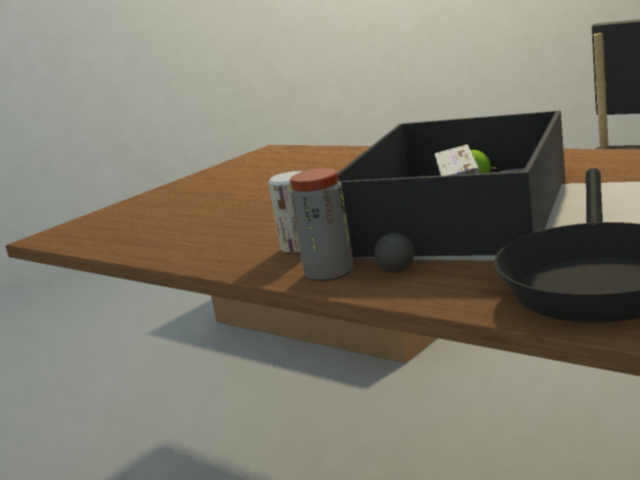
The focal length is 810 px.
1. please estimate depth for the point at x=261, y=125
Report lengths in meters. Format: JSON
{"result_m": 3.74}
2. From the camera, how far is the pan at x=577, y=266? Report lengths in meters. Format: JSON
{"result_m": 1.06}
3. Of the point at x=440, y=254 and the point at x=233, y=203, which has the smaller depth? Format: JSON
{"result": "point at x=440, y=254"}
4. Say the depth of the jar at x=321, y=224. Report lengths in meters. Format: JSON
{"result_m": 1.14}
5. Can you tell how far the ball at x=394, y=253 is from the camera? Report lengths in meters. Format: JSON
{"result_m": 1.13}
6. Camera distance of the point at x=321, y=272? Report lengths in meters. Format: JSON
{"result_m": 1.17}
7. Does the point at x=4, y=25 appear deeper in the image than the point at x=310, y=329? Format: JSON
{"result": true}
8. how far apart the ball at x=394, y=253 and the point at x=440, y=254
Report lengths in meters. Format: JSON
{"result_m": 0.09}
